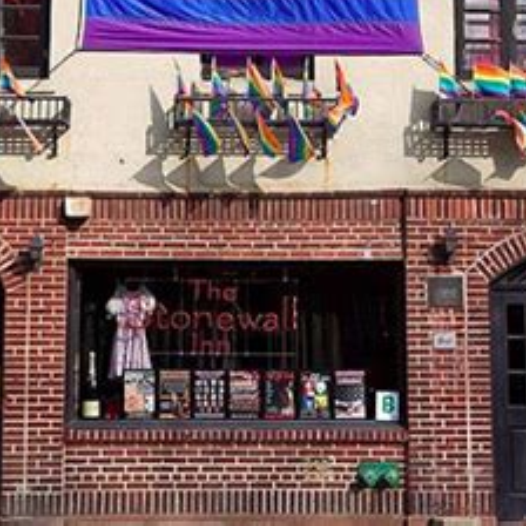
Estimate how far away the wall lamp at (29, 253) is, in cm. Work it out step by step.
Edge pixels: (36, 233), (26, 273)
Physical size ≈ 38.0 cm
Size in the image = √((36 − 26)² + (273 − 233)²) = 41 px
Focal length ≈ 1210 px
Distance = focal length × physical size ÷ size in the image = 1210 × 38.0 ÷ 41 = 1121.5 cm
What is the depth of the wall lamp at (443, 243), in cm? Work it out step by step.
Edge pixels: (455, 228), (435, 264)
Physical size ≈ 38.9 cm
Size in the image = √((455 − 435)² + (264 − 228)²) = 41 px
Distance = focal length × physical size ÷ size in the image = 1210 × 38.9 ÷ 41 = 1148.0 cm
